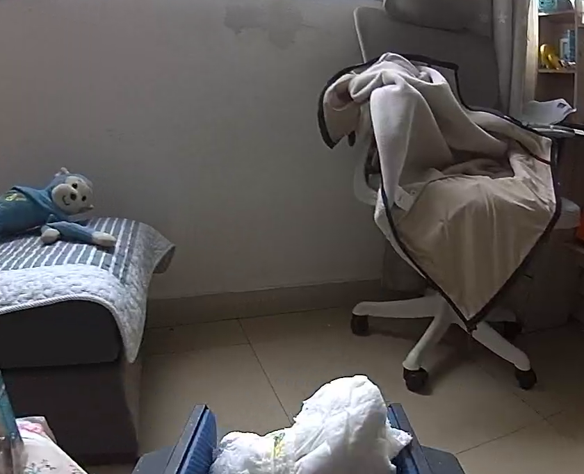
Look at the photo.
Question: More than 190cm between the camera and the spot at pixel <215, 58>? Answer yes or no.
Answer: no

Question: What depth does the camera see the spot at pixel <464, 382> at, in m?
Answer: 1.004m

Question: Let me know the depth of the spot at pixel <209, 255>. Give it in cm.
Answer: 127.8cm

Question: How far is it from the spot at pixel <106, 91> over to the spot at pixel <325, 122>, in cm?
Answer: 60.5cm

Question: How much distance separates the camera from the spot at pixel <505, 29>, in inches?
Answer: 46.3in

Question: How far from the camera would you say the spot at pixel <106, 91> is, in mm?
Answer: 1066mm

